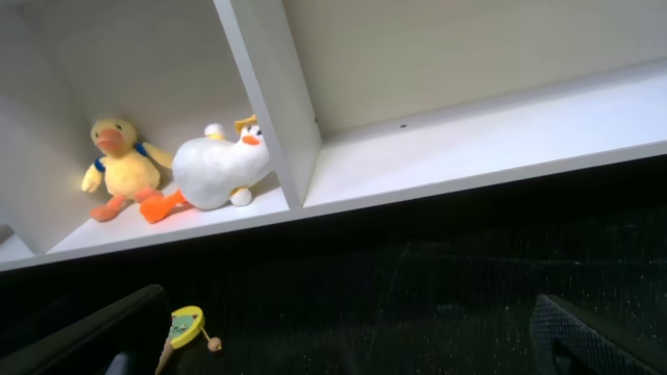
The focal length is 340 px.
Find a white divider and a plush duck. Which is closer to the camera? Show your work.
White divider: pixel (253, 19), depth ≈ 29.7 cm
Plush duck: pixel (126, 167), depth ≈ 43.2 cm
Depths: 29.7 < 43.2
Closer to the camera: white divider
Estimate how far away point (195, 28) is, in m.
0.41
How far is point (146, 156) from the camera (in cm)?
45.8
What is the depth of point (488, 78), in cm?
45.4
